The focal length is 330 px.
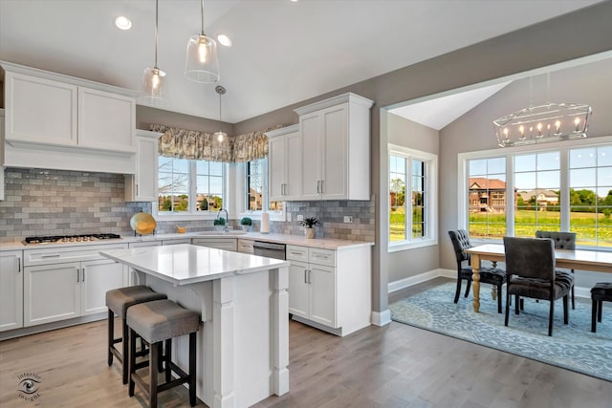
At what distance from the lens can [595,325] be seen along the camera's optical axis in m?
3.55

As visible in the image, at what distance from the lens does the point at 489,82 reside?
3.10 metres

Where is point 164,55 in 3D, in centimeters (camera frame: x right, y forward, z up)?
(-186, 435, 196)

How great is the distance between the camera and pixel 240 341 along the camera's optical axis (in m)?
2.24

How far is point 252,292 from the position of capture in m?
2.33

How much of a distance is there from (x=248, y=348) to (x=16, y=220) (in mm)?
3584

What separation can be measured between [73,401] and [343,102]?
141 inches

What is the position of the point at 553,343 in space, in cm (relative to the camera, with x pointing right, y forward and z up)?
(247, 330, -140)

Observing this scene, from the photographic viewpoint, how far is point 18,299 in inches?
137

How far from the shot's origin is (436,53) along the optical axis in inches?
132

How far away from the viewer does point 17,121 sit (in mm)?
3559

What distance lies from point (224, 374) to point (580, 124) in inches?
236

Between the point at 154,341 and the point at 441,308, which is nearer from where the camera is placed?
the point at 154,341

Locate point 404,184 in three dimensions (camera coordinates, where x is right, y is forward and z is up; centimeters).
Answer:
(172, 572, 33)

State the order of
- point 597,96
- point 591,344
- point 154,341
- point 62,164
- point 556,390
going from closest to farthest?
point 154,341 → point 556,390 → point 591,344 → point 62,164 → point 597,96

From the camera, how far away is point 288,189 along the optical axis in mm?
4590

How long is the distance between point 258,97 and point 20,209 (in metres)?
3.39

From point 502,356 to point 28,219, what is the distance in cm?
543

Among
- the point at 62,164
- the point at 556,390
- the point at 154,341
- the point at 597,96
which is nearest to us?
the point at 154,341

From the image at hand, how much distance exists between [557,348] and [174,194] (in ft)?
17.5

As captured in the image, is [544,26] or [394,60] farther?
[394,60]

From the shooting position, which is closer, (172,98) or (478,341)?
(478,341)

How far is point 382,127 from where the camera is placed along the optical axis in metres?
3.94
